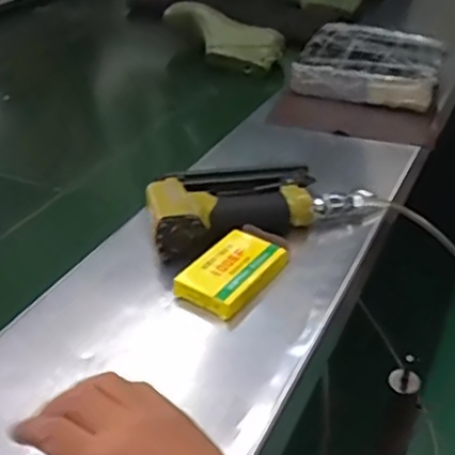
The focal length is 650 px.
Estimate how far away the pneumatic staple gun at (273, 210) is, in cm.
71.8
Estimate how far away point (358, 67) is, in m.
1.030
